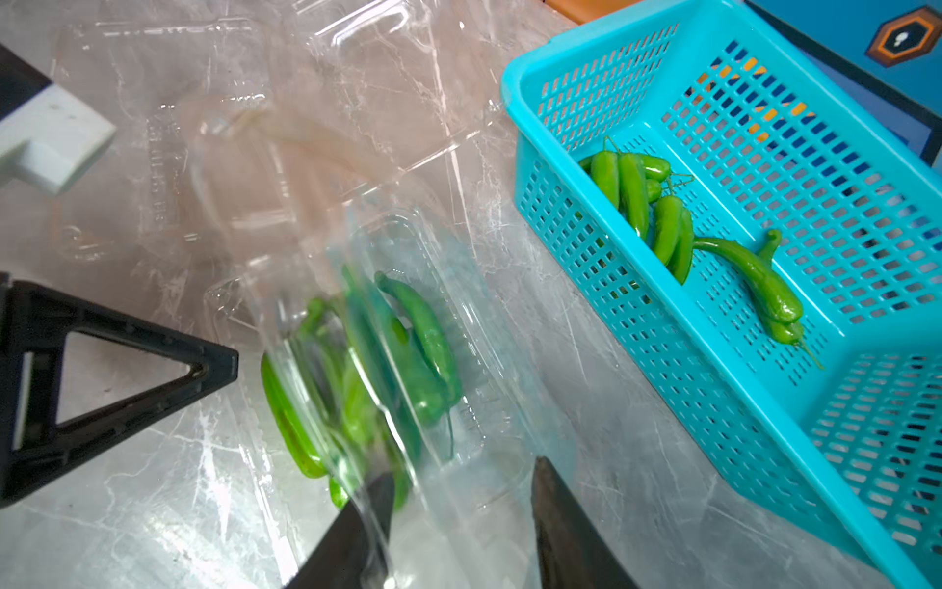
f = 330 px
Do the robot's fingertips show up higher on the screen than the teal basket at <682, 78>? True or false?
False.
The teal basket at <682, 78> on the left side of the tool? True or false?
False.
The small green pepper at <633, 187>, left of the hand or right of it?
right
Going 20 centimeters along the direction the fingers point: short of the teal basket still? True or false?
True.
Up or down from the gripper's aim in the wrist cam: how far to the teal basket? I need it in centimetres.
up: 11.5
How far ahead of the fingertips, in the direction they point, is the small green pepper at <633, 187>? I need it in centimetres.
22.4
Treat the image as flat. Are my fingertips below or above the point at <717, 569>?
Above.
